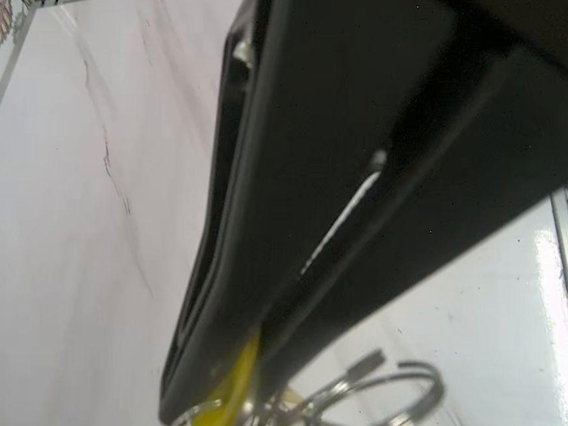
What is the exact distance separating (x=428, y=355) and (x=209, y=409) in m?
0.361

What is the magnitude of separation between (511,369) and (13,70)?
75.0 cm

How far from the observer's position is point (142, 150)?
0.548 m

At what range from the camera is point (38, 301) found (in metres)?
0.491

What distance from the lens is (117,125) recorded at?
57.4 cm

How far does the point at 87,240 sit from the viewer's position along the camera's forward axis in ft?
1.675

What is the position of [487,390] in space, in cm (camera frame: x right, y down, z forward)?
(16.2, 13.4, 38.0)

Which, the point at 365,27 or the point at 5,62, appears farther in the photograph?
the point at 5,62

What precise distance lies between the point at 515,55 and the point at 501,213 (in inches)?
0.75

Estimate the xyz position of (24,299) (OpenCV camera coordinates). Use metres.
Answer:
(-0.306, 0.095, 0.495)

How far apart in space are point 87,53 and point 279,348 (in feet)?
2.270

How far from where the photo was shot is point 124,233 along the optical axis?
505 mm

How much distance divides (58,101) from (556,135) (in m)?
0.680

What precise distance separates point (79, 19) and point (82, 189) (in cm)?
30.5

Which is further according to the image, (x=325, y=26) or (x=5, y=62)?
(x=5, y=62)

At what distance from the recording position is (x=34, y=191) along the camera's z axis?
557 millimetres

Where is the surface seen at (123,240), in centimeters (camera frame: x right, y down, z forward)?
(-18.9, 3.0, 50.1)

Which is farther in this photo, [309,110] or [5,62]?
[5,62]

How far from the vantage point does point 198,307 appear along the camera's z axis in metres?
0.067

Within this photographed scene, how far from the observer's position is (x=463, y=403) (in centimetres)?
37.8

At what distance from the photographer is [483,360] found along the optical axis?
15.31 inches
